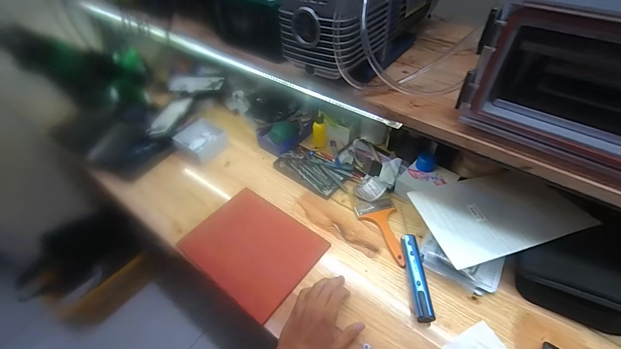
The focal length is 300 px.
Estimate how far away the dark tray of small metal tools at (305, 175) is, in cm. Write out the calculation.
Endpoints: (279, 157), (341, 188)
Real size ≈ 17.3 cm
Size in the image = √((341 − 279)² + (188 − 157)²) = 69 px
Distance from the camera = focal length × real size ÷ size in the image = 300 × 17.3 ÷ 69 = 75.2 cm
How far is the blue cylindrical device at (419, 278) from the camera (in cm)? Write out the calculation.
Endpoints: (405, 234), (426, 323)
Real size ≈ 16.8 cm
Size in the image = √((426 − 405)² + (323 − 234)²) = 91 px
Distance from the camera = focal length × real size ÷ size in the image = 300 × 16.8 ÷ 91 = 55.4 cm
